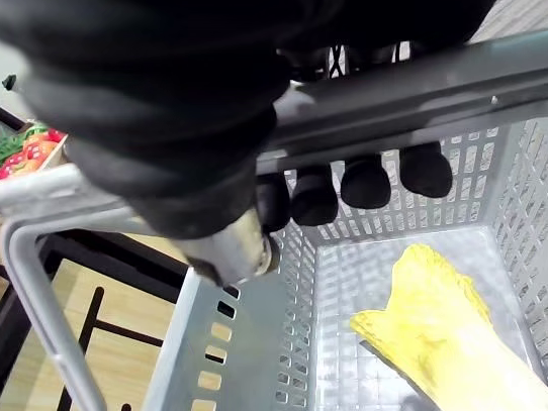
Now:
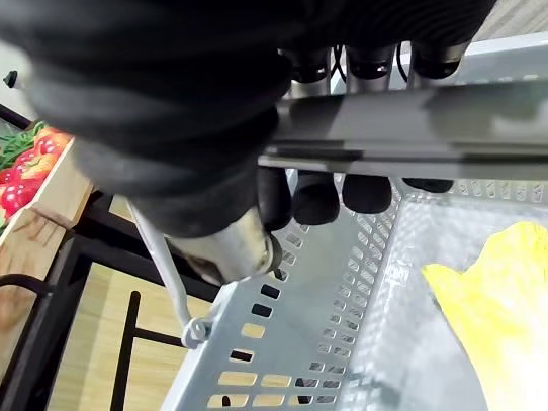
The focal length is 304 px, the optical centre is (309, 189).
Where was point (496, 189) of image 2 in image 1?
[408, 215]
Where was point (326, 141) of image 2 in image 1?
moved
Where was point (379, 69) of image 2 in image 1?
on the gripper
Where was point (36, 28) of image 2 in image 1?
on the gripper
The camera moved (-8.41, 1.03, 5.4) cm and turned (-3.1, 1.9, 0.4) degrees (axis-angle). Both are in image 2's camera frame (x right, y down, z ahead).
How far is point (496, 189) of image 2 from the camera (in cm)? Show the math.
In image 1: (408, 215)
Lens distortion: small
Corrected for the turn = (408, 215) rotated by (3.1, -1.9, -0.4) degrees = (397, 198)
Disparity in x = 397 - 496 = -99 px
Pixels from centre = 397 - 309 = 88 px
Depth = (focal length * move right - pixels from centre * move ahead) / disparity = (304 * (-8.41) - 88 * 5.4) / (-99) = (-2556.64 - 475.2) / (-99) = -3031.84 / (-99) = 30.6 cm
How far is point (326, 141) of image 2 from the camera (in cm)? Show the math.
In image 1: it moved, so can't triangulate
Depth ≈ 8.2 cm
